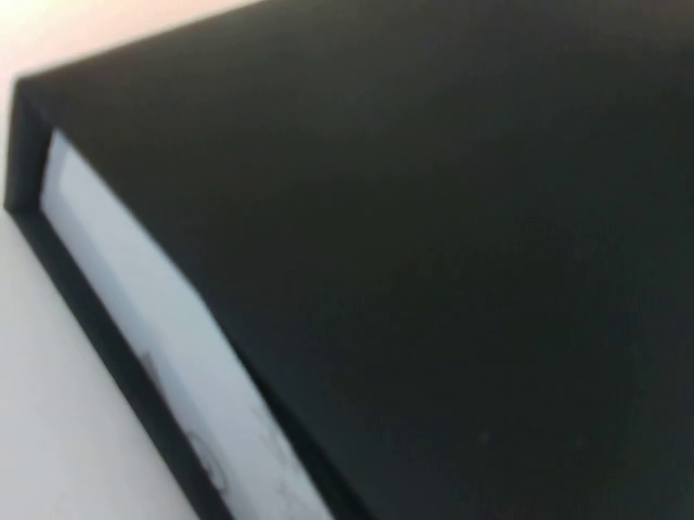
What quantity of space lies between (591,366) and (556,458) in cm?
1.5

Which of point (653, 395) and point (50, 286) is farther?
point (50, 286)

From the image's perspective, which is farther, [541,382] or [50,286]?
[50,286]

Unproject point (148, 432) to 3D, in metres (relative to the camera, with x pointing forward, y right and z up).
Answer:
(0.125, -0.037, -0.031)

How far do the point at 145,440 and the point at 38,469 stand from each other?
0.02 m

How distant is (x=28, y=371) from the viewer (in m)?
0.12

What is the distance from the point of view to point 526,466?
76 millimetres

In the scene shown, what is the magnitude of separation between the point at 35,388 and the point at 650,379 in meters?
0.10

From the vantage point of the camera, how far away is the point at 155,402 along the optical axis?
12.5 centimetres

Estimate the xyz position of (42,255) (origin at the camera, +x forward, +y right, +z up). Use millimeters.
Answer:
(125, -57, 3)

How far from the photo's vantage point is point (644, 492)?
0.223 feet

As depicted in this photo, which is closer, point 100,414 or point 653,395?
point 653,395

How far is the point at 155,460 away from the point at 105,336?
0.03 meters

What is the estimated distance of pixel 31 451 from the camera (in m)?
0.12

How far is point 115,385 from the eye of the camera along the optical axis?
12.8 cm

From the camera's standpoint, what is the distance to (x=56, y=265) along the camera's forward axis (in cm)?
12.5

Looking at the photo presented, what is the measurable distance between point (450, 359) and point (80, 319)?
77mm

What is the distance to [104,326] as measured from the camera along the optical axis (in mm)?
125

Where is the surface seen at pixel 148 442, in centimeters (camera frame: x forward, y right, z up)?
(12.7, -3.8, -3.4)

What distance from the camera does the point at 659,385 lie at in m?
0.09
